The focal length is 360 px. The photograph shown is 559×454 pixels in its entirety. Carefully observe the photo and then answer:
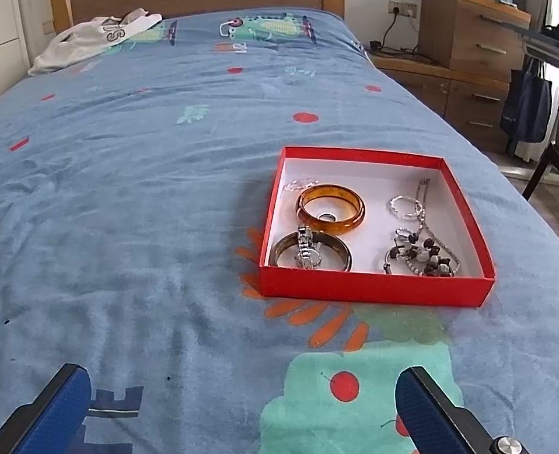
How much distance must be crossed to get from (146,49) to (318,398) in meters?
1.407

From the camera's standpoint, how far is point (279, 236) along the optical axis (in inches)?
13.95

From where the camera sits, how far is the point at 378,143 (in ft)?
1.698

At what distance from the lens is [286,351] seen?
25.3cm

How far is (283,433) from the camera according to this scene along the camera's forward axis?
0.665 feet

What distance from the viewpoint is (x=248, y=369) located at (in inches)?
9.49

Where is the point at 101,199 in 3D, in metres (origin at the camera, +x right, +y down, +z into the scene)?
(-0.213, -0.037, 0.398)

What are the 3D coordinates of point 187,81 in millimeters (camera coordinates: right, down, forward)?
(-213, -356, 800)

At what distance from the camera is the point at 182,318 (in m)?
0.272

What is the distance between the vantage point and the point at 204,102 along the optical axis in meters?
0.675

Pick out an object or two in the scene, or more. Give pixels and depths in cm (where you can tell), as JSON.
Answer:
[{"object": "silver ring chain", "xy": [408, 205]}, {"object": "beaded necklace", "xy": [425, 259]}, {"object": "red box", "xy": [376, 289], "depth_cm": 27.9}, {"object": "white garment", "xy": [95, 35], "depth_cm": 124.5}, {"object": "bed", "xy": [119, 216], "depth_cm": 37.1}, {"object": "dark bangle", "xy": [339, 250]}]

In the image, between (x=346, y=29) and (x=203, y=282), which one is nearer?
(x=203, y=282)

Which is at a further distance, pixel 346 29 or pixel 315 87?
pixel 346 29

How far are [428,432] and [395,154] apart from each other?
382 mm

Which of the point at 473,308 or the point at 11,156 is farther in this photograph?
the point at 11,156

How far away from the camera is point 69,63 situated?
1.188 metres

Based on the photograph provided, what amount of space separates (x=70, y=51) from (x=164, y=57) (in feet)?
1.870

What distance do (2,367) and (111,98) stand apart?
658mm
